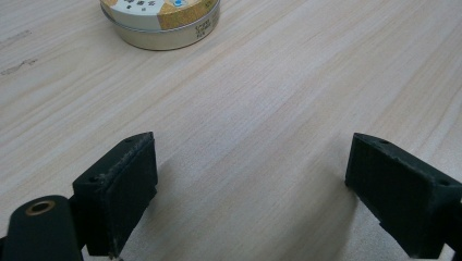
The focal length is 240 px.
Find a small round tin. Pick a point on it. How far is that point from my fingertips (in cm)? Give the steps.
Where the fingertips would meet: at (251, 146), depth ≈ 11.4 cm
Small round tin: at (159, 24), depth ≈ 12.1 cm
Forward = object depth - fingertip depth = 12.1 - 11.4 = 0.7 cm
Right of the fingertips ≈ -4.6 cm
Down from the fingertips ≈ -6.2 cm
Straight-line distance = √(forward² + right² + down²) = √(0.7² + (-4.6)² + (-6.2)²) = 7.8 cm
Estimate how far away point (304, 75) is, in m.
0.13
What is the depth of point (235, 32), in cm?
14.7
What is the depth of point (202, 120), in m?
0.12
